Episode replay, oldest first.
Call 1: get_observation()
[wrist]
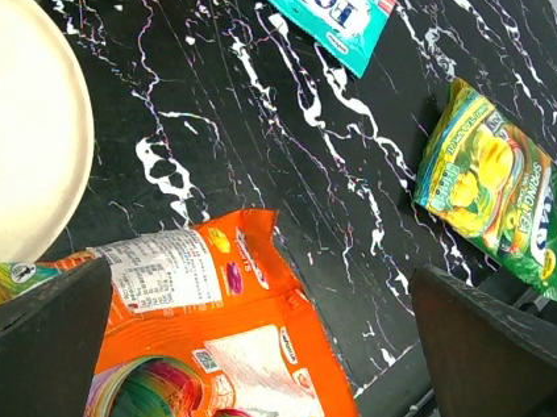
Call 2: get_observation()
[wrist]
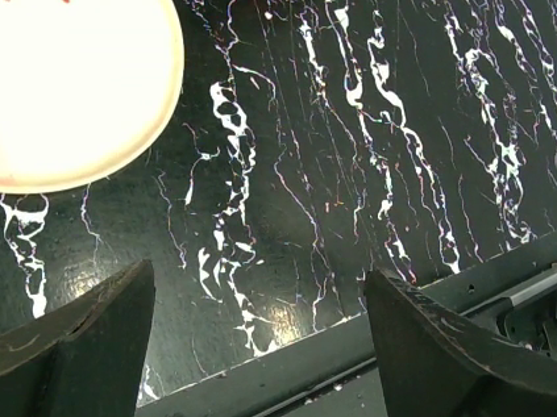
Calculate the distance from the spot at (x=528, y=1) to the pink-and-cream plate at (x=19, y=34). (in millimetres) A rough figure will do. It's about 586 mm.
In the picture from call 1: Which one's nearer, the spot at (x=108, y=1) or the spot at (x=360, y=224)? The spot at (x=108, y=1) is closest.
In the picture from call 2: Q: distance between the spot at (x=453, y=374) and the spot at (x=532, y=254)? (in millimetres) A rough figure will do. Roughly 525 mm.
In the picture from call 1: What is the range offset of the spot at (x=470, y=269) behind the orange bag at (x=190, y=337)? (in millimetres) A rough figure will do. 186 mm, approximately.
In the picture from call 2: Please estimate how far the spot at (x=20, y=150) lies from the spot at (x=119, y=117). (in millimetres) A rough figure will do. approx 64 mm
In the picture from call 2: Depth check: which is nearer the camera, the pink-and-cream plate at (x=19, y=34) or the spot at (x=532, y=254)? The pink-and-cream plate at (x=19, y=34) is closer to the camera.
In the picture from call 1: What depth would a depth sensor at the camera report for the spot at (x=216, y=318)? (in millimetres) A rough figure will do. That's 255 mm.
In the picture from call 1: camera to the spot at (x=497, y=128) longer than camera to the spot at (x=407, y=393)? yes
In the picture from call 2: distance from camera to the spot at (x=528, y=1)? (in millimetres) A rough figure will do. 632 mm, roughly.
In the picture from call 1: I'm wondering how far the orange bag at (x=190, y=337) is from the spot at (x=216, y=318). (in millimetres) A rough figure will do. They're about 28 mm apart.
